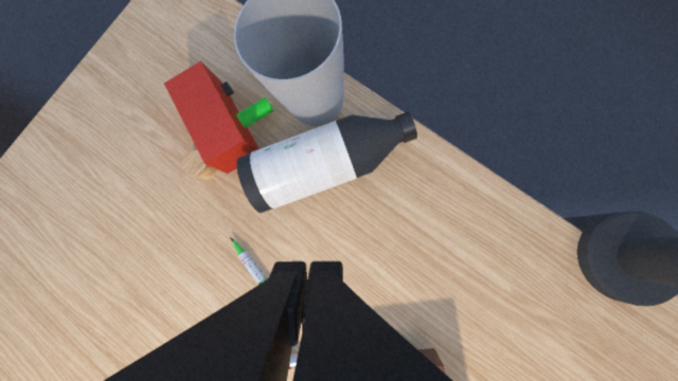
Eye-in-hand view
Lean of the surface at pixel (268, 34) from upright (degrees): 4°
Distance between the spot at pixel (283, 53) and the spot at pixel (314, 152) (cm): 11.4 cm
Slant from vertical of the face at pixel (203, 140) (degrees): 90°
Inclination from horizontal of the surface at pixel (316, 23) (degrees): 85°
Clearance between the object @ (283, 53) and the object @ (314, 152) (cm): 1.2 cm
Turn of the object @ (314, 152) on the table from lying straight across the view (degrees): 19°
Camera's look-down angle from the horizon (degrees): 80°
